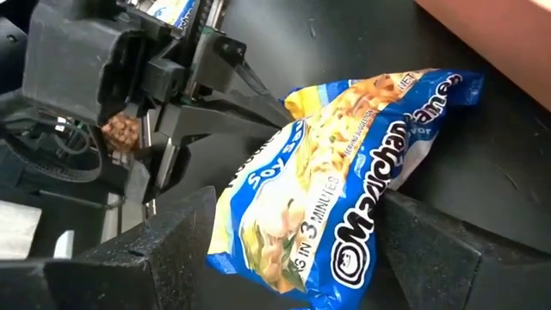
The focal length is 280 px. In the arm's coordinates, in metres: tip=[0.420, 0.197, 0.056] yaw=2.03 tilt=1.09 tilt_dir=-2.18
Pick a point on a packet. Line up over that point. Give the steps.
Packet: pixel (343, 198)
Going straight down, the gripper lands at: (301, 200)
Offset right in the picture ≈ 0.020 m
Offset up in the picture ≈ -0.005 m
Picture right, in the arm's axes = (cos(yaw), sin(yaw)) = (cos(2.03), sin(2.03)) = (-0.443, 0.896)
Picture up, in the arm's axes = (-sin(yaw), cos(yaw)) = (-0.896, -0.443)
Move = offset right × picture right + offset up × picture up = 0.020 × (-0.443, 0.896) + (-0.005) × (-0.896, -0.443) = (-0.004, 0.020) m
New position = tip + move = (0.420, 0.197) + (-0.004, 0.020) = (0.416, 0.217) m
Length of the move = √((-0.004)² + 0.020²) = 0.02040 m
Lined up before the move (within 0.02 m)? 0.02040 ≥ 0.02, so no
